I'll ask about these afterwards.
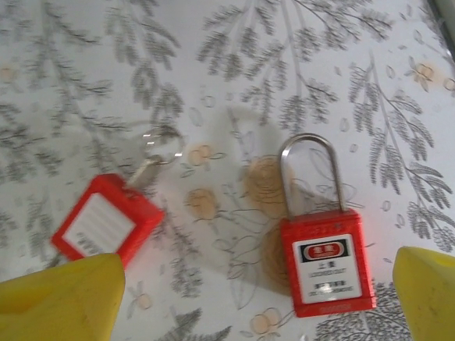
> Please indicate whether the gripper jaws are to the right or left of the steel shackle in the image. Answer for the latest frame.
left
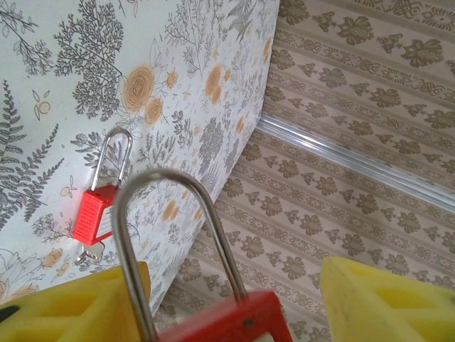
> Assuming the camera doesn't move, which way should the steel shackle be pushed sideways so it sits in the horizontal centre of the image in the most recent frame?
right
